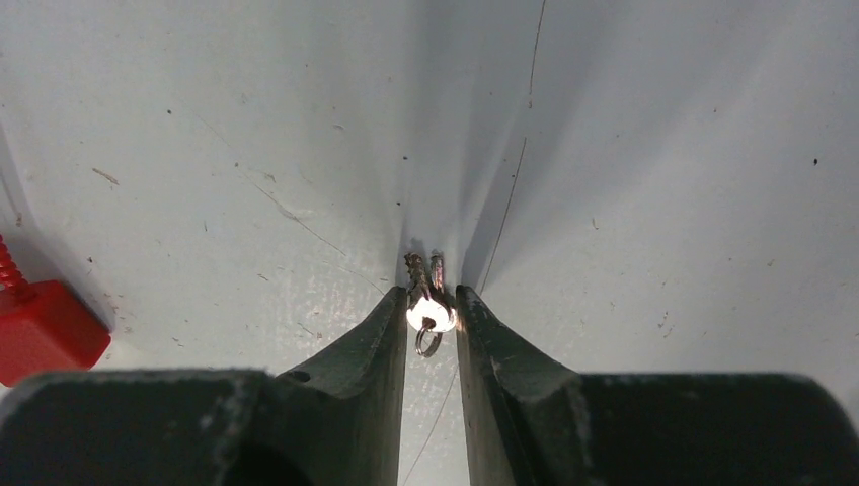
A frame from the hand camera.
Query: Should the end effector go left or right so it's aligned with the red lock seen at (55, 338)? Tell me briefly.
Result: To center on the red lock seen at (55, 338), the arm must translate left.
